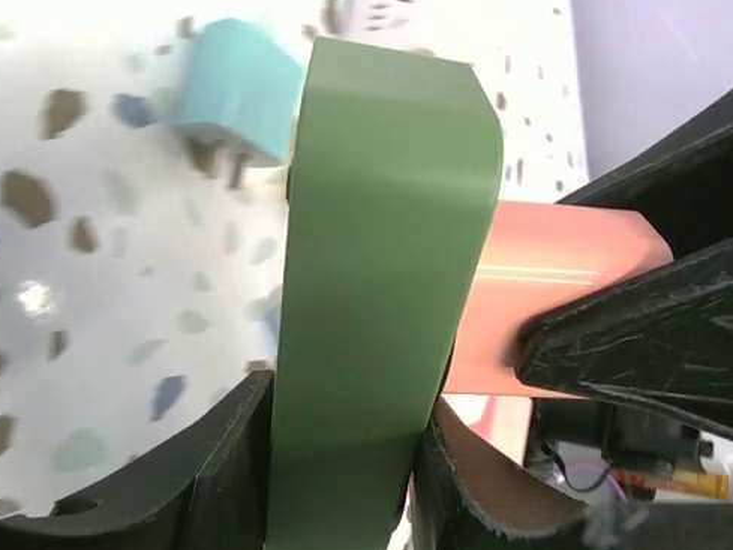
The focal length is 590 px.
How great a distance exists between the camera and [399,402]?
10.0 centimetres

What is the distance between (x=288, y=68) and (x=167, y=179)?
65mm

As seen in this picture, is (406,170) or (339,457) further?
(339,457)

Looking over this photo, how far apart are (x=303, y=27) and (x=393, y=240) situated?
227 millimetres

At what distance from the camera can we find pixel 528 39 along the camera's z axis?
50.0cm

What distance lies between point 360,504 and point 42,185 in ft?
0.470

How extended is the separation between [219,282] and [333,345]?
0.538 ft

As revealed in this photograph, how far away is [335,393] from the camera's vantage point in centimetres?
9.8

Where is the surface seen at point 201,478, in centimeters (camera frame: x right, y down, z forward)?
(-2.3, 2.9, 8.1)

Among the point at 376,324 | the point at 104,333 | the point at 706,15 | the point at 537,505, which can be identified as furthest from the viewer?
the point at 706,15

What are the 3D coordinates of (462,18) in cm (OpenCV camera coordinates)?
(6.6, -17.6, 40.4)

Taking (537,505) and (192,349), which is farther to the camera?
(192,349)

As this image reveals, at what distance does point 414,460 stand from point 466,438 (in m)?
0.015

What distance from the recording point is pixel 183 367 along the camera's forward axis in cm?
23.3

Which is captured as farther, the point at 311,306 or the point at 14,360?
the point at 14,360

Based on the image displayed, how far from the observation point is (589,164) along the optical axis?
700mm

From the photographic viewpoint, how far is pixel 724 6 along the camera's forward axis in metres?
0.552

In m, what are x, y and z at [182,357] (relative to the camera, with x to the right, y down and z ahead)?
(-0.073, 0.033, 0.232)

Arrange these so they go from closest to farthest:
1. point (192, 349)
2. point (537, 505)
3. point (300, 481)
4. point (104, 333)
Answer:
1. point (537, 505)
2. point (300, 481)
3. point (104, 333)
4. point (192, 349)

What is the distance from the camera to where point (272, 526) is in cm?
11.9

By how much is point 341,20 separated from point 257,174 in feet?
0.328

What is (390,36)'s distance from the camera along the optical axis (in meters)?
0.273

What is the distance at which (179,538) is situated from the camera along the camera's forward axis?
6.7cm
